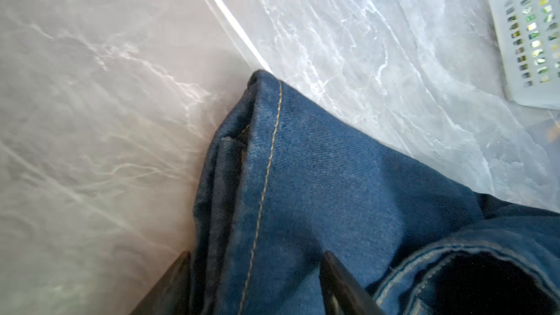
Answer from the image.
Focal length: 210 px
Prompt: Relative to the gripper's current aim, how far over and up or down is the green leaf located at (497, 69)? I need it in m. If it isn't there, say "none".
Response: none

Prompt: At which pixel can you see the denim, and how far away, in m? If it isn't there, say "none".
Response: (321, 172), 0.108 meters

